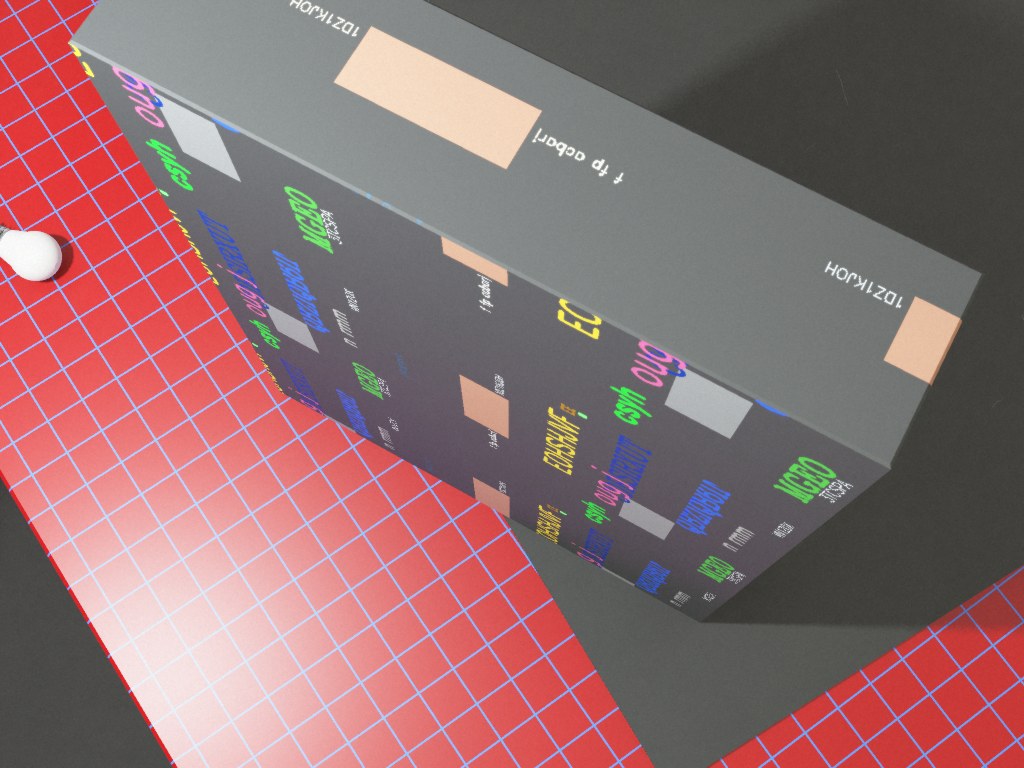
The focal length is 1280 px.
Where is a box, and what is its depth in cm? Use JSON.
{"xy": [532, 278], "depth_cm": 28.9}
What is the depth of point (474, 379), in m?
0.390
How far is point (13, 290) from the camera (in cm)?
60.6
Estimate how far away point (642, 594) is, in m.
0.562
